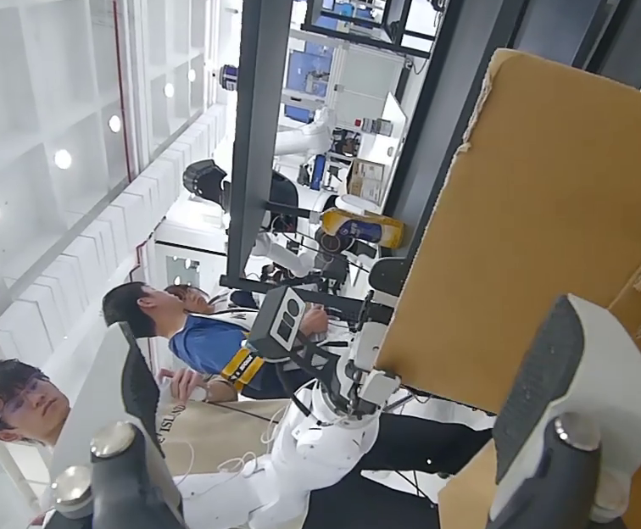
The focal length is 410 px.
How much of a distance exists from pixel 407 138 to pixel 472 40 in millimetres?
323

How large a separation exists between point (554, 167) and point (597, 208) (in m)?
0.034

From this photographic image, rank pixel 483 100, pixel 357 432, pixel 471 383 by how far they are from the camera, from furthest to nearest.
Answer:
pixel 357 432 > pixel 471 383 > pixel 483 100

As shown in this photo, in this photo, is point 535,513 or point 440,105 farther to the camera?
point 440,105

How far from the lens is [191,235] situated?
567.5 cm

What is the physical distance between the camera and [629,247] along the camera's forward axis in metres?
0.207

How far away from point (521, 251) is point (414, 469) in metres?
1.025

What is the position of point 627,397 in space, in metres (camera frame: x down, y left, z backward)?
(0.026, -0.058, -0.071)

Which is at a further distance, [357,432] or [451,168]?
[357,432]

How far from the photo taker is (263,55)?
665 millimetres

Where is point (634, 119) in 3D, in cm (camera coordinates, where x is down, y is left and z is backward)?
(-6.7, -14.5, -17.6)

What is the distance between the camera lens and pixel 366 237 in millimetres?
908

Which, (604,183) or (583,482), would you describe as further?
(604,183)

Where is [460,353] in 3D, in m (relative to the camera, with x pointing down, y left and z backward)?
(0.064, -0.094, -0.272)

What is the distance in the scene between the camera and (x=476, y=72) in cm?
57.4

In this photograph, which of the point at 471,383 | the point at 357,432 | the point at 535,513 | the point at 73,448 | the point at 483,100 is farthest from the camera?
the point at 357,432

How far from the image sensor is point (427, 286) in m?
0.250

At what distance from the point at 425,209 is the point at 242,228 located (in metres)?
0.330

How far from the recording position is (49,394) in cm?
104.4

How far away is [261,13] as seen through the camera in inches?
23.10

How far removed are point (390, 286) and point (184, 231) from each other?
562.9cm

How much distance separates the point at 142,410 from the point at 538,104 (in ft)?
0.653

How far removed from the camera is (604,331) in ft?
0.262
